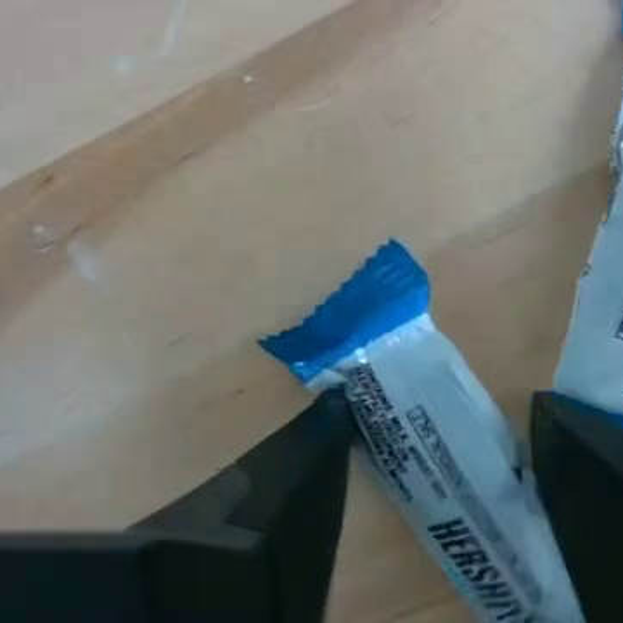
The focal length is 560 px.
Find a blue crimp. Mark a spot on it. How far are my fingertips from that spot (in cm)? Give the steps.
Where the fingertips would meet: pixel (442, 414), depth ≈ 11.0 cm
Blue crimp: pixel (379, 300), depth ≈ 9.6 cm
Ahead = object depth − fingertip depth = 9.6 − 11.0 = -1.4 cm
Right of the fingertips ≈ -1.2 cm
Down from the fingertips ≈ -2.2 cm
Straight-line distance = √(ahead² + right² + down²) = √((-1.4)² + (-1.2)² + (-2.2)²) = 2.9 cm
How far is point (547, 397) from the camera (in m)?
0.102
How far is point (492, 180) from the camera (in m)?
0.104
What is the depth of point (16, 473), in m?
0.111
